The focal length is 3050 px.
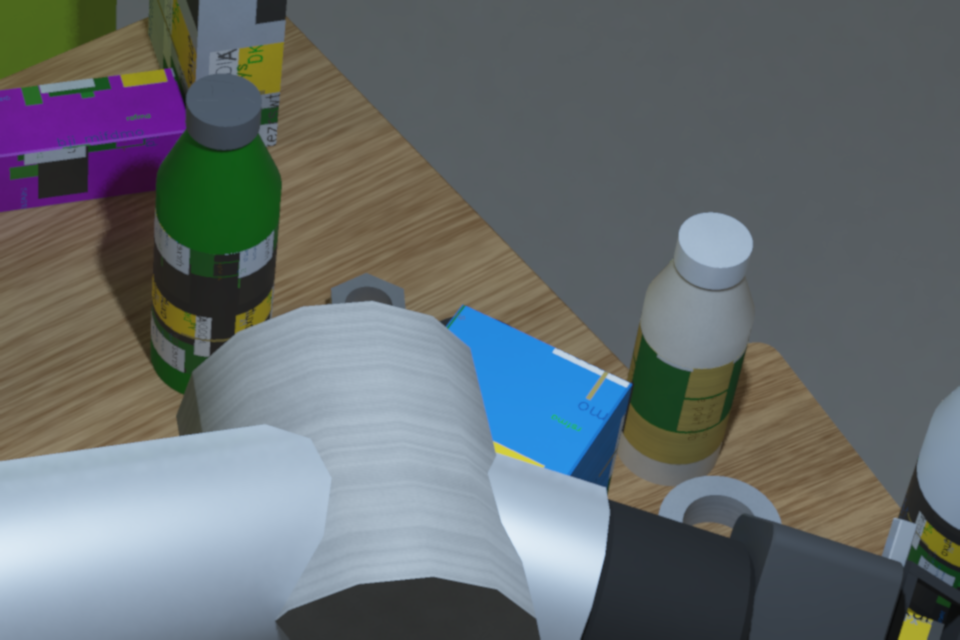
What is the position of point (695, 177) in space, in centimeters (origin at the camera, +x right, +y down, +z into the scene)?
(17.9, -11.9, 254.1)

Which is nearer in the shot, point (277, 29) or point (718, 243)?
point (718, 243)

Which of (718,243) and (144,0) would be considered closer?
(718,243)

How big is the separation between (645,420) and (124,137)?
0.885 feet

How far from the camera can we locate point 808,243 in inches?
98.60

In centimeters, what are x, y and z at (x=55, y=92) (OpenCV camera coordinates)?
(-19.1, -10.2, 137.3)

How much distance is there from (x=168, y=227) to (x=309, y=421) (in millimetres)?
340

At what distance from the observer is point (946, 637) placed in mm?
987

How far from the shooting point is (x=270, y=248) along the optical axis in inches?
49.61

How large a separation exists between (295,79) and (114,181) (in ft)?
0.382

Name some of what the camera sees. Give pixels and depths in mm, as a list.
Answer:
- bottle [689,353]: 1243 mm

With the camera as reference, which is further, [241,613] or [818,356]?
[818,356]

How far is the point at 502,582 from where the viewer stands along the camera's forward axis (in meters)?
0.901

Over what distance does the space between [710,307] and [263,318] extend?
0.637ft

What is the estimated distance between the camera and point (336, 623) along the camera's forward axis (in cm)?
89.2

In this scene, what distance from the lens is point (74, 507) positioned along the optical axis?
0.845m

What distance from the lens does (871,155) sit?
2580 millimetres

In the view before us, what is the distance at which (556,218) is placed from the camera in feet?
8.181
